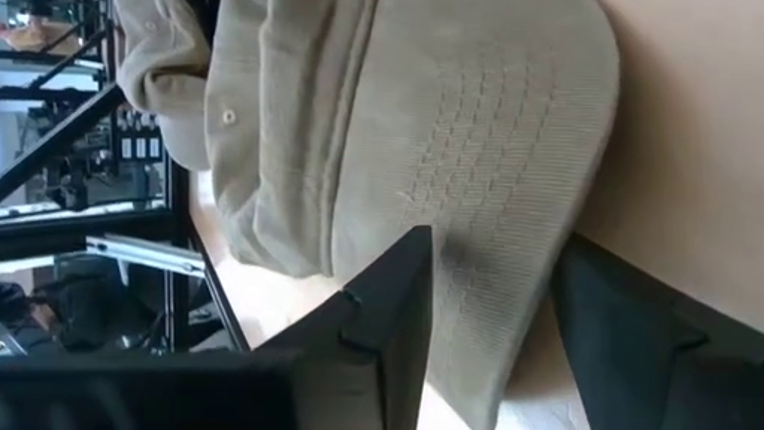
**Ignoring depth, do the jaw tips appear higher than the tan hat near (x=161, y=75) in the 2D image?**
No.

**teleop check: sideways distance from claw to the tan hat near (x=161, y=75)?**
23.4 cm left or so.

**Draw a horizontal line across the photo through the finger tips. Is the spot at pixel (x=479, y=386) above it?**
No.

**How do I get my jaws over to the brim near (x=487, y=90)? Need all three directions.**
The move is 0.3 cm left, 3.1 cm up and 2.1 cm forward.

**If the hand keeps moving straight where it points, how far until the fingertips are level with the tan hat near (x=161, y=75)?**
About 26.8 cm, forward only.

